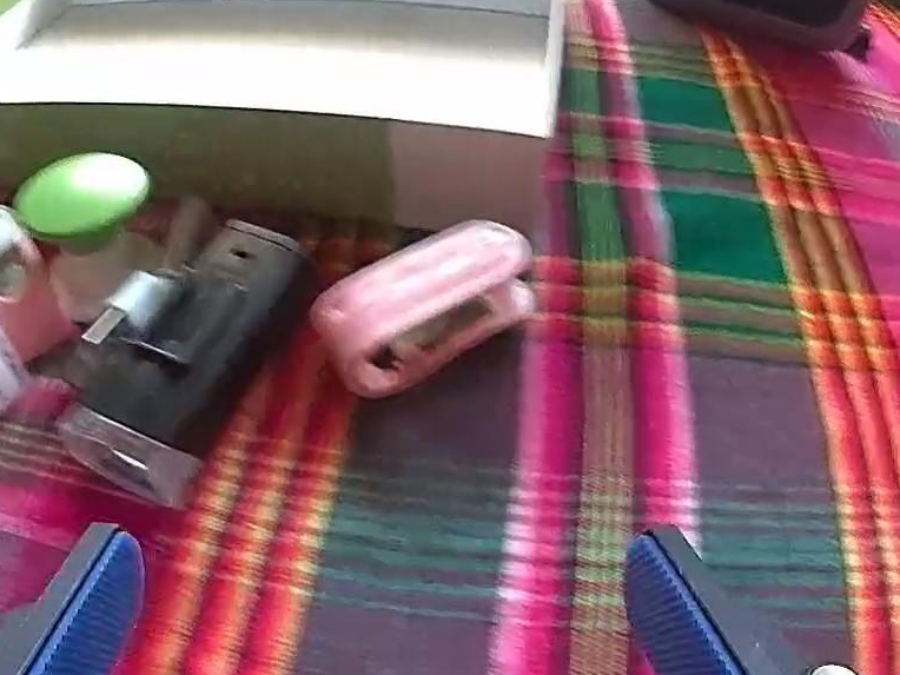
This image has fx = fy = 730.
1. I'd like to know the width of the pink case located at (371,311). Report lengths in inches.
approx. 1.0 in
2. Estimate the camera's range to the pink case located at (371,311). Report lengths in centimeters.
approx. 14.8 cm
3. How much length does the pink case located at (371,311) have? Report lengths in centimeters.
approx. 4.7 cm
